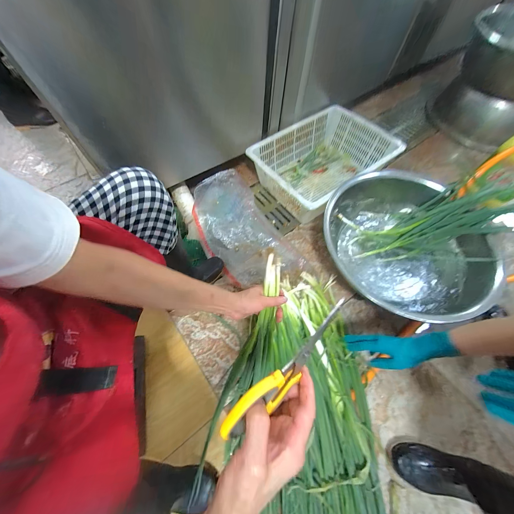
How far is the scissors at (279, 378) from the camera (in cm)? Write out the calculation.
Edges: (220, 429), (353, 298)
True size across the line of sight ≈ 19.9 cm
Size in pixels = √((353 - 220)² + (429 - 298)²) = 187 px
Focal length ≈ 220 px
Depth = focal length · true size / size in pixels = 220 · 19.9 / 187 = 23.4 cm
